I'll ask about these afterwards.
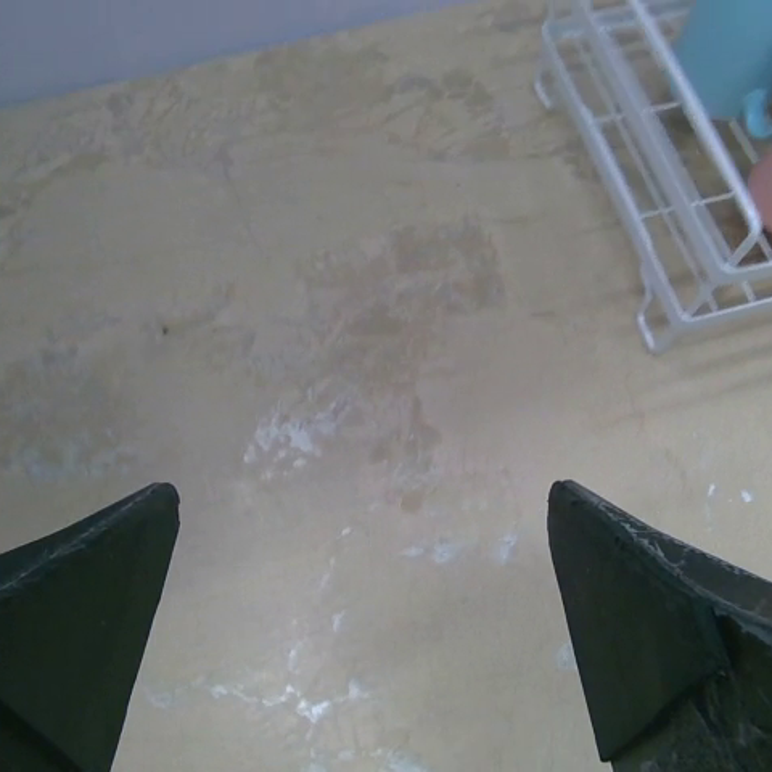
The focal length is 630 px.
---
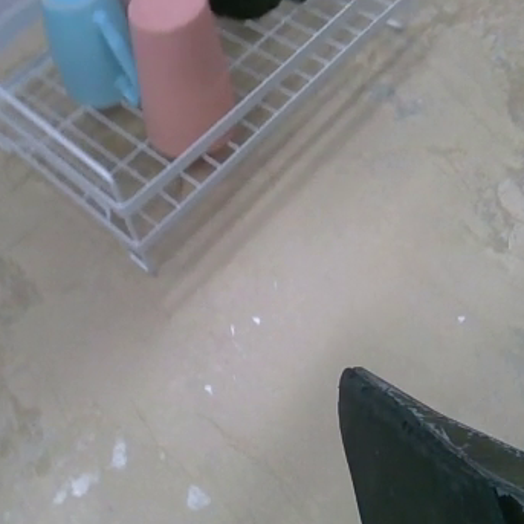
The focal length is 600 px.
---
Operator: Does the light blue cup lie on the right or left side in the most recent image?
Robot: Left.
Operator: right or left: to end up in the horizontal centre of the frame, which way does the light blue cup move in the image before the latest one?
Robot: Left.
